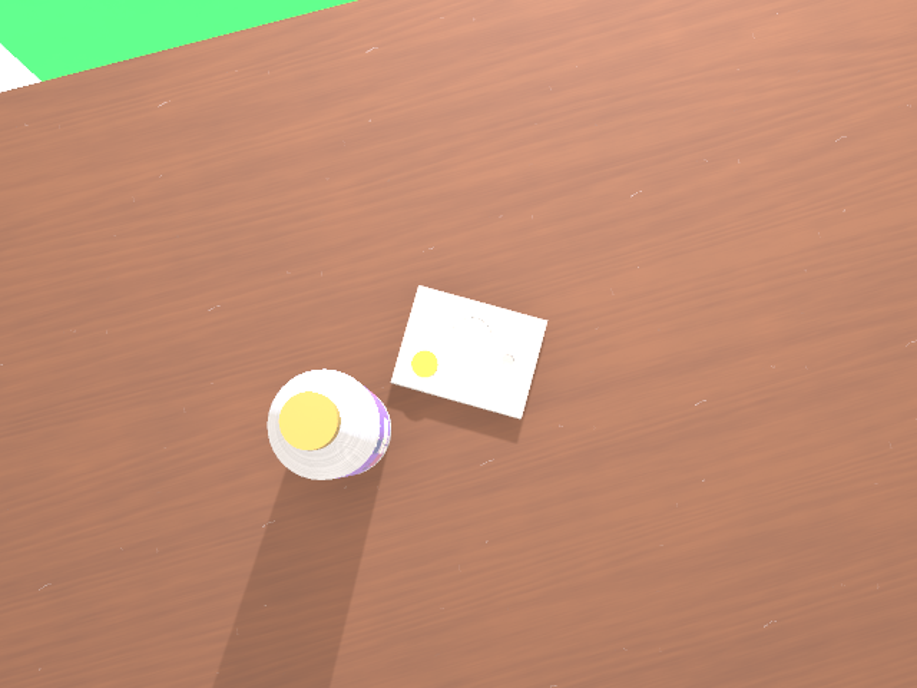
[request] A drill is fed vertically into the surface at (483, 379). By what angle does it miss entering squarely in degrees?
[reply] Approx. 0°.
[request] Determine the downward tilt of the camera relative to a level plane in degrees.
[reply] Approx. 83°.
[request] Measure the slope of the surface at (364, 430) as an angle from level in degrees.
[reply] Approx. 61°.
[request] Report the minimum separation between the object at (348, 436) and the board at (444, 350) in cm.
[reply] Approx. 1.4 cm.
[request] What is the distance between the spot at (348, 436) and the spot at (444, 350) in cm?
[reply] Approx. 14.9 cm.
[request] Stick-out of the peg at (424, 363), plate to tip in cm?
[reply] Approx. 0.8 cm.
